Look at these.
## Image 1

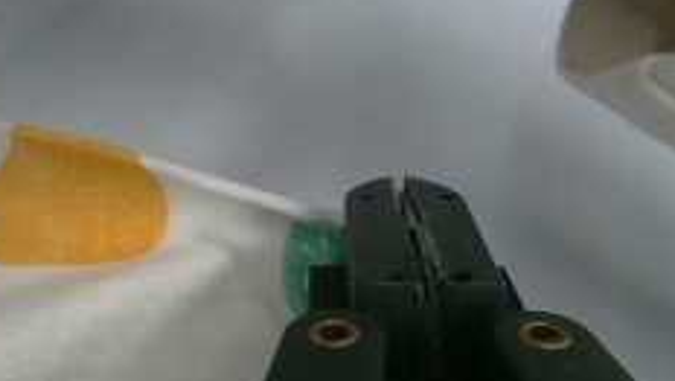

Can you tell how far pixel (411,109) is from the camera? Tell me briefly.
The distance from the camera to pixel (411,109) is 190 mm.
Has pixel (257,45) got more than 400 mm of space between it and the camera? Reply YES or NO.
NO
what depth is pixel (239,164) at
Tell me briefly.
The depth of pixel (239,164) is 154 mm.
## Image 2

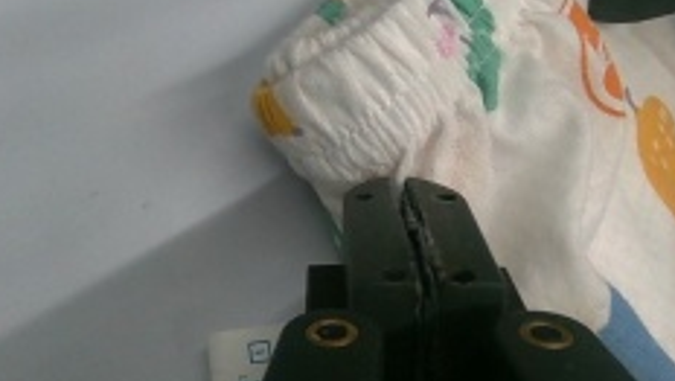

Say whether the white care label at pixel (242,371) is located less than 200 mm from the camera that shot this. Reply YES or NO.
YES
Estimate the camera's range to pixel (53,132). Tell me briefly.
Pixel (53,132) has a depth from the camera of 114 mm.
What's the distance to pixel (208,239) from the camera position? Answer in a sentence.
From where the picture was taken, pixel (208,239) is about 116 mm away.
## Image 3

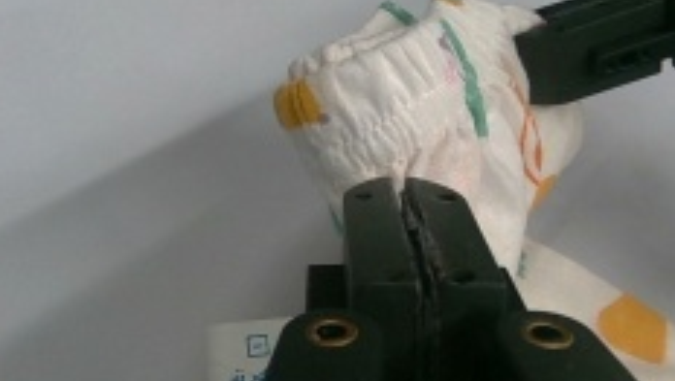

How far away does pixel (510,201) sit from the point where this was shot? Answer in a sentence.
Seen from the camera, pixel (510,201) lies at a depth of 158 mm.
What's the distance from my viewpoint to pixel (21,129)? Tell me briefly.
The camera sees pixel (21,129) at a depth of 197 mm.
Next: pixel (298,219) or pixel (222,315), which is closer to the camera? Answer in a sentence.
In this photo, of pixel (298,219) and pixel (222,315), the one closer to the camera is pixel (222,315).
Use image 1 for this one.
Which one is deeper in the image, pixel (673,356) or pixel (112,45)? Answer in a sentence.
Seen from the camera, of pixel (112,45) and pixel (673,356) the further one is pixel (673,356).
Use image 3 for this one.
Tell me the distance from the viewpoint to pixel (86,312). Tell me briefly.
The image puts pixel (86,312) at a depth of 171 mm.
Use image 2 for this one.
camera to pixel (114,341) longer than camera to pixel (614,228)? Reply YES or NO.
NO
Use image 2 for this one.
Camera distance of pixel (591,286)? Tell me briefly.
The distance between the lens and pixel (591,286) is 92 mm.
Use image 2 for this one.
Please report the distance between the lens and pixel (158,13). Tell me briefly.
Measured from the camera, pixel (158,13) is 133 mm away.
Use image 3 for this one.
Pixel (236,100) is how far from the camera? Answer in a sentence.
Relative to the camera, pixel (236,100) sits at a depth of 238 mm.
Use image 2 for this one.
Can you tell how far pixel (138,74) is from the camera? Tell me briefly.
The depth of pixel (138,74) is 125 mm.
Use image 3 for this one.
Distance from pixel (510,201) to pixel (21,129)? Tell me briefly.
From pixel (21,129) to pixel (510,201) it is 149 mm.
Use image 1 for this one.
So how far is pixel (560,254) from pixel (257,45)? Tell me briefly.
distance from pixel (560,254) to pixel (257,45) is roughly 107 mm
